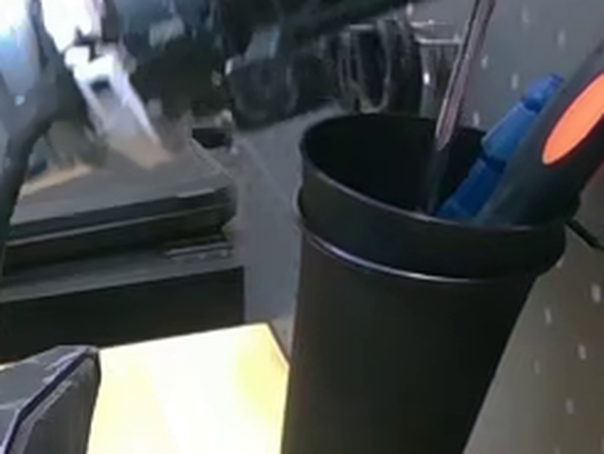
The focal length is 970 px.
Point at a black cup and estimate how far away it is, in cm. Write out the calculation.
Location: (385, 361)
Edges: (297, 314), (513, 329)
Span in pixels = √((513 - 297)² + (329 - 314)²) = 217 px
Physical span ≈ 6.5 cm
Depth = focal length × physical span / span in pixels = 970 × 6.5 / 217 = 29.1 cm
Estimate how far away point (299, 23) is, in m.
0.282
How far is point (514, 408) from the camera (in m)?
0.401
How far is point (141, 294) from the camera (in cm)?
101.8
